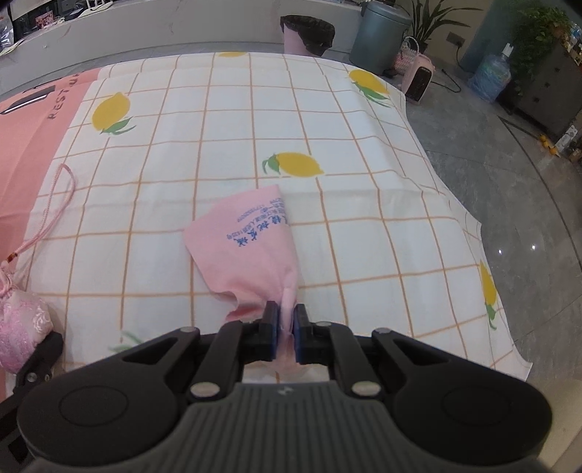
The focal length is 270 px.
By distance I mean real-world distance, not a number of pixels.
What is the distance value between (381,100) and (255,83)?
0.164 m

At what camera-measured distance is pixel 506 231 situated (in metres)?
0.854

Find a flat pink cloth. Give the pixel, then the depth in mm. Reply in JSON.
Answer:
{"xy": [247, 247], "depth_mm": 152}

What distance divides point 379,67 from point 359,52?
131mm

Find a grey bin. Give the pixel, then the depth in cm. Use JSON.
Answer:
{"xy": [378, 35], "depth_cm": 104.1}

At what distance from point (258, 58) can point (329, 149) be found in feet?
0.631

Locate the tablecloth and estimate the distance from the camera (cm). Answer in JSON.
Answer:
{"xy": [327, 107], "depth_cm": 27.7}

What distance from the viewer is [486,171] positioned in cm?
101.9

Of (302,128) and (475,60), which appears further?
(475,60)

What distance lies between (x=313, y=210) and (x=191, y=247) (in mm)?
92

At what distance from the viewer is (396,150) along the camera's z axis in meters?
0.264

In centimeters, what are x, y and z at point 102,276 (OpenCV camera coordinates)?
(-12.8, 2.6, 15.3)

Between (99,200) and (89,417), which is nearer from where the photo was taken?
(89,417)

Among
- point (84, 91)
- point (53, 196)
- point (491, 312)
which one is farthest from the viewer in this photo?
point (84, 91)

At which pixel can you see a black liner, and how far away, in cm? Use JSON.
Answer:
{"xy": [307, 31], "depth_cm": 90.4}

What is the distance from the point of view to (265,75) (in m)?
0.292

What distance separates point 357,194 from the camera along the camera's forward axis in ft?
0.706

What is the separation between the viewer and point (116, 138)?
213 mm

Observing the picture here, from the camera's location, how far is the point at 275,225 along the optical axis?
15.5cm

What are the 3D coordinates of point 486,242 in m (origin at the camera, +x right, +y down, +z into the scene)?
(0.699, 0.015, 0.797)

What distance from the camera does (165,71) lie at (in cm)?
27.0
